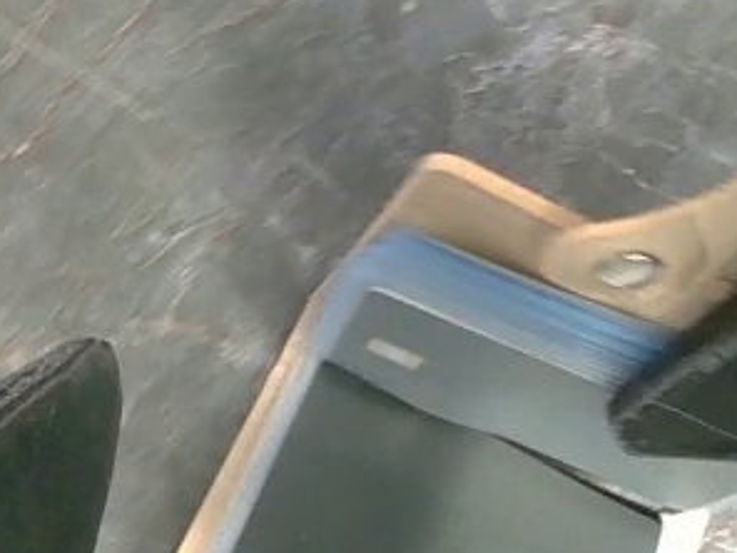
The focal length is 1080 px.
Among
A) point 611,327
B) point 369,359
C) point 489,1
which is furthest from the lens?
point 489,1

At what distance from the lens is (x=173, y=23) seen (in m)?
0.252

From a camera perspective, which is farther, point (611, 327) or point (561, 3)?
point (561, 3)

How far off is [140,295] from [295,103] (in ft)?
0.185

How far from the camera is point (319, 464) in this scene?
9.19 inches

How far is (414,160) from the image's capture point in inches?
9.96

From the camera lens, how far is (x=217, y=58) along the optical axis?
0.252m

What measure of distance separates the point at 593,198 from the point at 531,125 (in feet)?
0.075

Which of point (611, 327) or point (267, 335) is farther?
point (267, 335)

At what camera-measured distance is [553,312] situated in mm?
178

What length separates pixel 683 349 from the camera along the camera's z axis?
17.0cm

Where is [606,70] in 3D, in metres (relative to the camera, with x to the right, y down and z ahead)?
(0.059, -0.051, 0.262)

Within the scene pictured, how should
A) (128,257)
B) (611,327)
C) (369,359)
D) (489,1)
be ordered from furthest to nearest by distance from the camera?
(489,1), (128,257), (369,359), (611,327)

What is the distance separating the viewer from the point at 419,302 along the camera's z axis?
0.620ft

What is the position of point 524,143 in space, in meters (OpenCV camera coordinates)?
(0.038, -0.032, 0.256)

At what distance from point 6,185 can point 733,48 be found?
0.586 feet

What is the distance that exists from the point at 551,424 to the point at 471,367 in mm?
23

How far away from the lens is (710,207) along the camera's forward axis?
14.7 cm

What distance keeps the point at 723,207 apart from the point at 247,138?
13.0 cm

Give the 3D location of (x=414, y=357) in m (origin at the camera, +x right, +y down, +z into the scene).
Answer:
(0.009, 0.015, 0.210)

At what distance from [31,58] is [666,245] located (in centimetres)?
15.8

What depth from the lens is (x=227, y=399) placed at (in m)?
0.239
